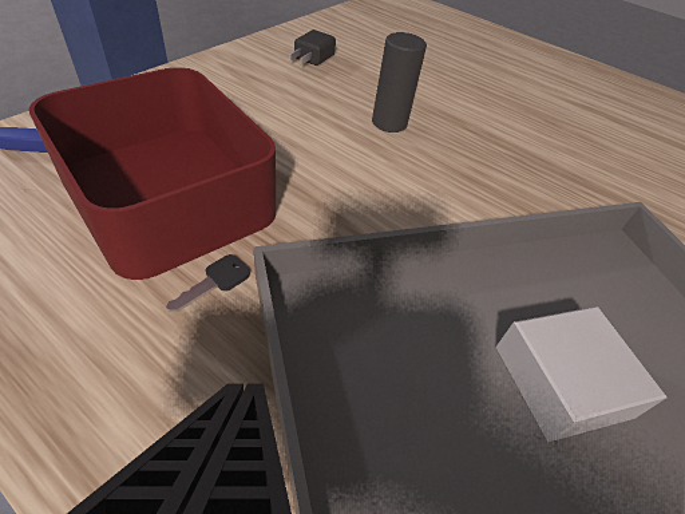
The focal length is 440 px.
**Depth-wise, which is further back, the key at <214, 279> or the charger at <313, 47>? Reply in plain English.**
Measured from the camera, the farther of the key at <214, 279> and the charger at <313, 47> is the charger.

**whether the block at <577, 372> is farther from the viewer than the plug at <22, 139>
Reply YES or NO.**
NO

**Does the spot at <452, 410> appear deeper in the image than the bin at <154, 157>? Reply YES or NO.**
NO

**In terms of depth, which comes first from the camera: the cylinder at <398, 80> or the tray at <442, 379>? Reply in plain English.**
In this photo, of the cylinder at <398, 80> and the tray at <442, 379>, the one closer to the camera is the tray.

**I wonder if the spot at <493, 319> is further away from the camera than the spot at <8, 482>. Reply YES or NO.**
YES

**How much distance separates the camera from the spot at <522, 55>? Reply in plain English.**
From the lens, the spot at <522, 55> is about 20.4 inches away.

